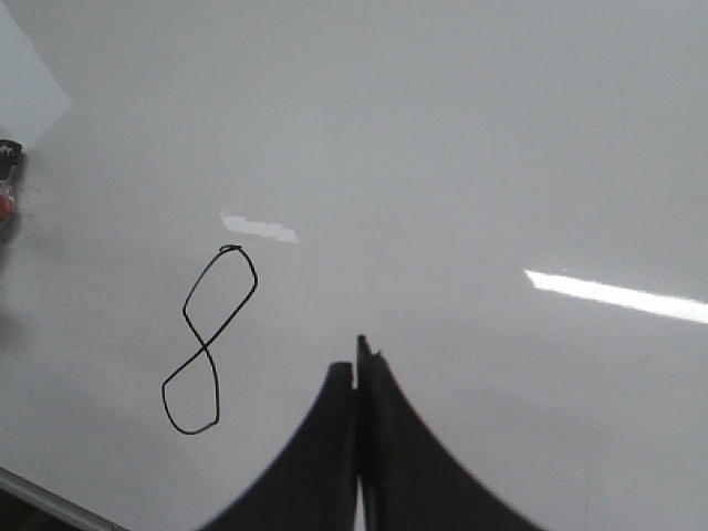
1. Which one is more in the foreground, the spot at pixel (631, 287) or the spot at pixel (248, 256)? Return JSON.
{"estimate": "spot at pixel (631, 287)"}
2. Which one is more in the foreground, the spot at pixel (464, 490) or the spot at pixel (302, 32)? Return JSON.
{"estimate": "spot at pixel (464, 490)"}
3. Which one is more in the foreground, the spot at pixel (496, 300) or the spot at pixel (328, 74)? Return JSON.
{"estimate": "spot at pixel (496, 300)"}
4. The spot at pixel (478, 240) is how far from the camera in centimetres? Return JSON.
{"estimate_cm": 39.5}
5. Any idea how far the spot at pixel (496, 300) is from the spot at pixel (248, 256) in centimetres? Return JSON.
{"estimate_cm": 20.7}
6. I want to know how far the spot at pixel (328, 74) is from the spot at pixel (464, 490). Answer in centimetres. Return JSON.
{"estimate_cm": 42.4}
